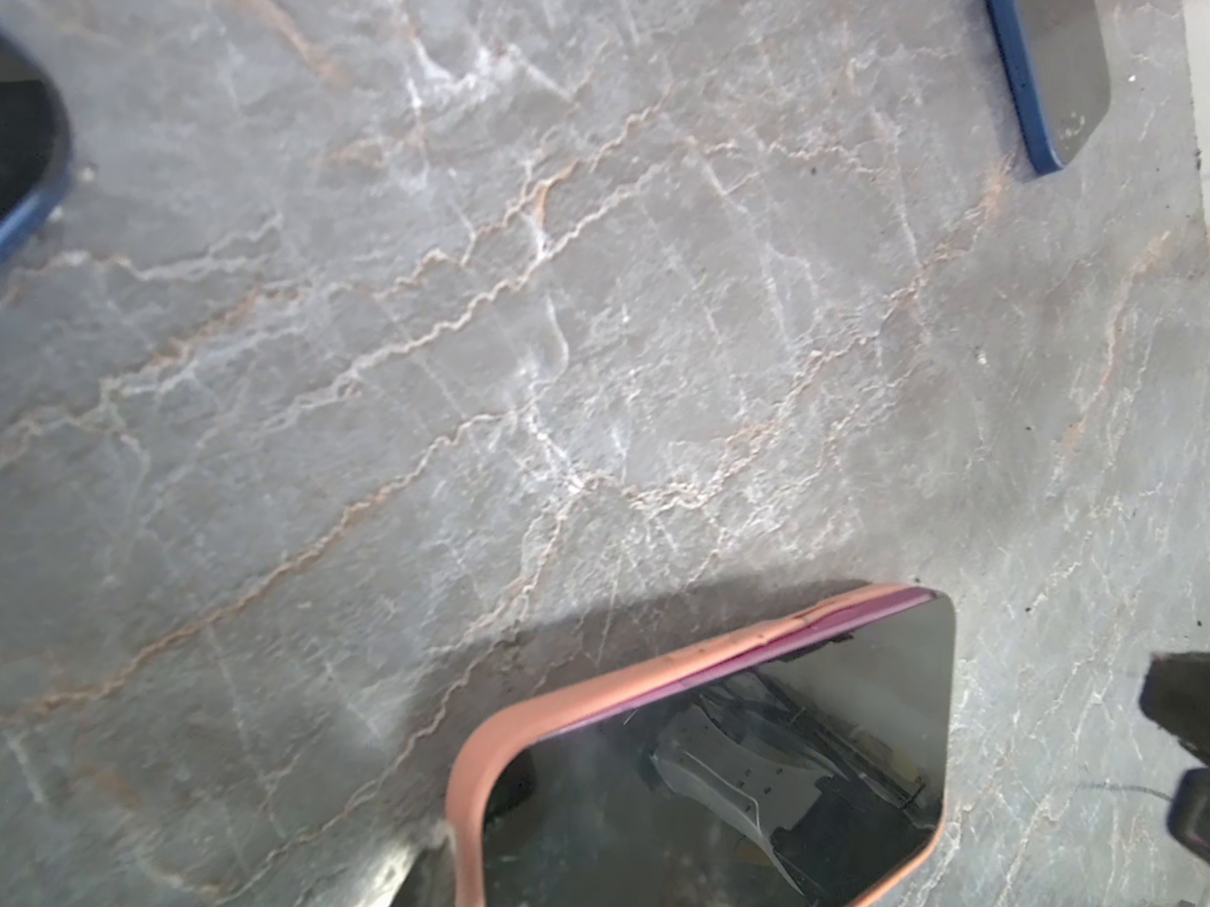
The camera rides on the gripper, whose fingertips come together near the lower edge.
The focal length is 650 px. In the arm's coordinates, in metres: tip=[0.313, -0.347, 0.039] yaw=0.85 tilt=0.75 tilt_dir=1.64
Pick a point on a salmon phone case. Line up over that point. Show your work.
Salmon phone case: pixel (715, 658)
Spot straight below the gripper: (490, 835)
Offset right in the picture ≈ 0.053 m
Offset up in the picture ≈ 0.024 m
Picture right, in the arm's axes = (cos(yaw), sin(yaw)) = (cos(0.85), sin(0.85)) = (0.660, 0.751)
Picture up, in the arm's axes = (-sin(yaw), cos(yaw)) = (-0.751, 0.660)
Move = offset right · picture right + offset up · picture up = 0.053 · (0.660, 0.751) + 0.024 · (-0.751, 0.660) = (0.017, 0.056) m
New position = tip + move = (0.313, -0.347) + (0.017, 0.056) = (0.330, -0.291) m
Length of the move = √(0.017² + 0.056²) = 0.059 m
Lined up already (within 0.02 m)? 0.059 ≥ 0.02, so no
